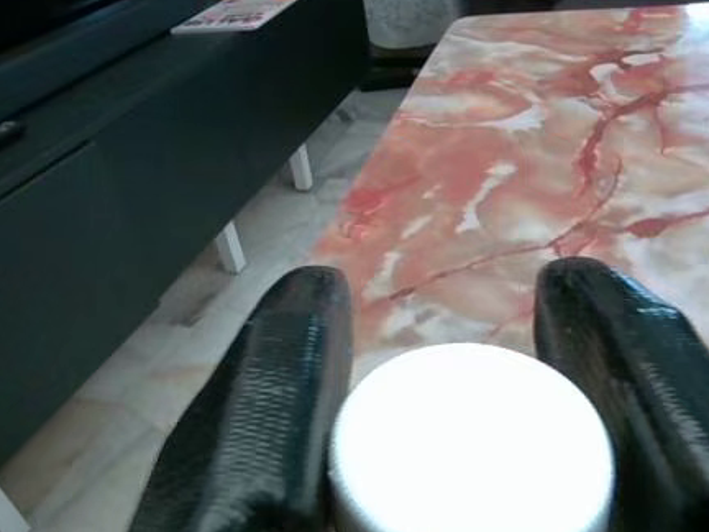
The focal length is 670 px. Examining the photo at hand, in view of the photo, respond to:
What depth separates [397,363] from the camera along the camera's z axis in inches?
2.95

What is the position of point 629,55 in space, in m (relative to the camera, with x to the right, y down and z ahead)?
(0.215, -0.165, 0.499)

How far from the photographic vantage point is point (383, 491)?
6.2 cm

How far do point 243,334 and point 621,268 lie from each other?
0.844 feet

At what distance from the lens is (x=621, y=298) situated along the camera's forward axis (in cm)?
7.7

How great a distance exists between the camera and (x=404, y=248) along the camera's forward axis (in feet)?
1.109

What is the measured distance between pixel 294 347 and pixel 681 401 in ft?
0.126

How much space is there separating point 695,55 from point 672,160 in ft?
0.566

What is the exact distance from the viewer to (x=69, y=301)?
3.120ft

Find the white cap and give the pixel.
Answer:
(470, 475)

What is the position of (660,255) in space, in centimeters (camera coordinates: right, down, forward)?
(14.1, -0.5, 29.8)

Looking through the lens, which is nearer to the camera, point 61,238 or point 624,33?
point 624,33

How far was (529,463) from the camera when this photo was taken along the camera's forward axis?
6.3cm

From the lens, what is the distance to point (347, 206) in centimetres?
38.4

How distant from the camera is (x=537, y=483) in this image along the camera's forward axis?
0.201 ft

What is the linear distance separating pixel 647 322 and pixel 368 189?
12.95 inches

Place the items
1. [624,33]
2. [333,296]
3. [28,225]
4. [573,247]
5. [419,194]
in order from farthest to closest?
[28,225], [624,33], [419,194], [573,247], [333,296]

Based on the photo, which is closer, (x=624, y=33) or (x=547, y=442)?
(x=547, y=442)
